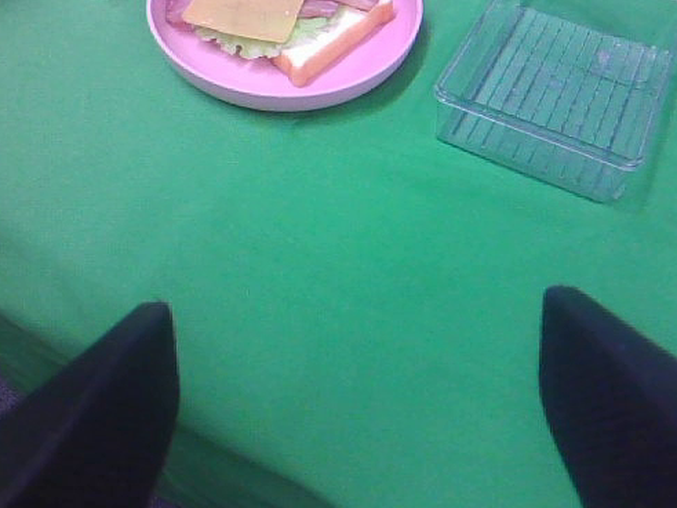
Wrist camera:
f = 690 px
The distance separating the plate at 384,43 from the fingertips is 0.417 m.
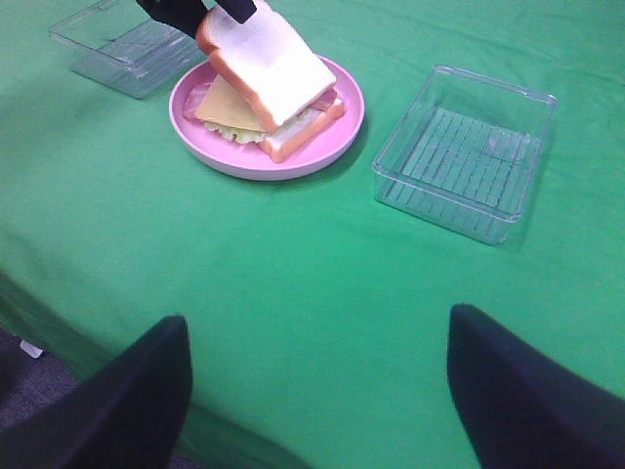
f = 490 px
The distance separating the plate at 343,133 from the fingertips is 0.411 m.
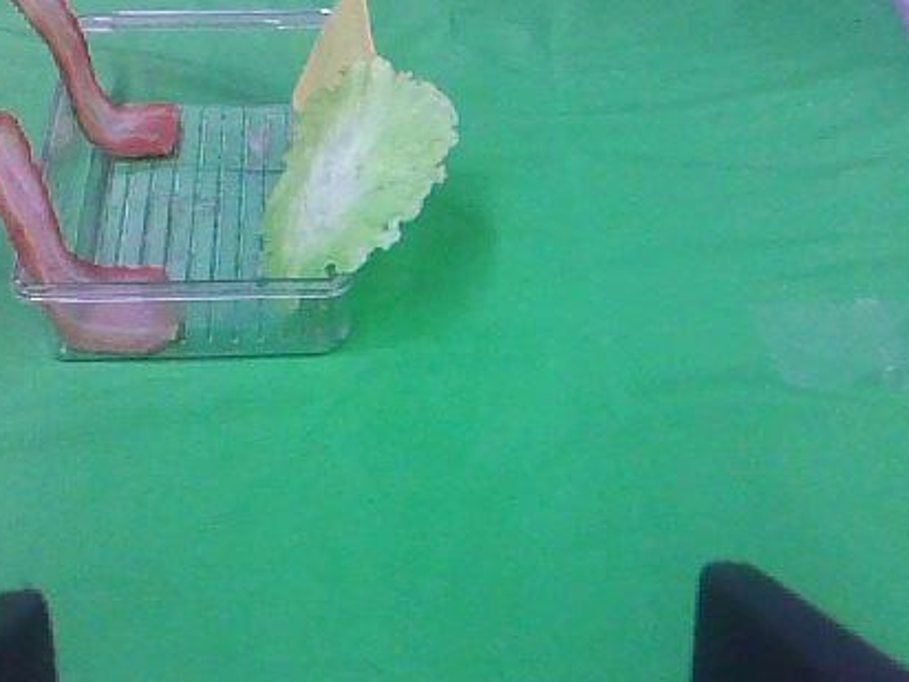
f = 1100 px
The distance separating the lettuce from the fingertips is 0.346 m.
